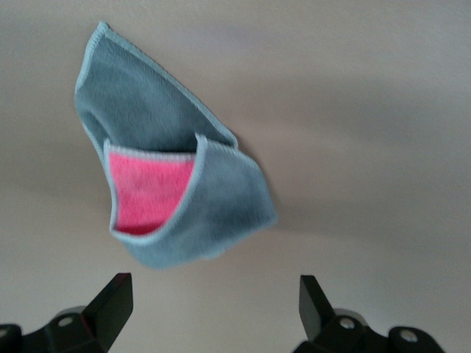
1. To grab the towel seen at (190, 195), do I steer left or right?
Left
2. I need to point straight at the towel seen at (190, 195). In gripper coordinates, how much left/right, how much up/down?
21 millimeters left, 44 millimeters up
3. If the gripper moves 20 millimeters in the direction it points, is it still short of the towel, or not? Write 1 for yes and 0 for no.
1
